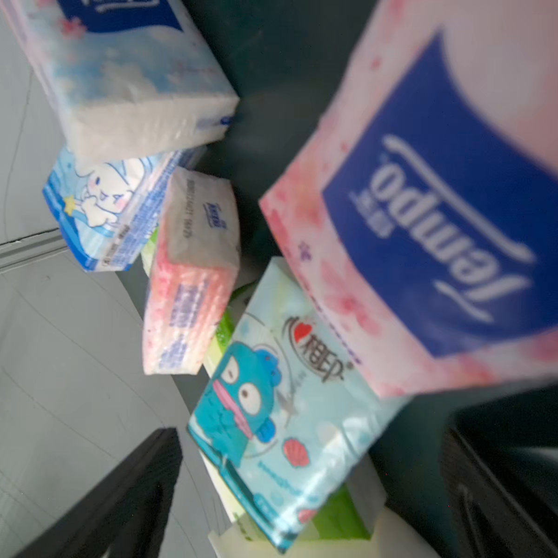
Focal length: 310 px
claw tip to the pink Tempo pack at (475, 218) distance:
82 mm
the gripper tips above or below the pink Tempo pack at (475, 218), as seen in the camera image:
below
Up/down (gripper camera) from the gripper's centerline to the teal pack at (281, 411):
up
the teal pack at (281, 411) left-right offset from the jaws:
left: 10 mm
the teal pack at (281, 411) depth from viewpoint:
89 mm
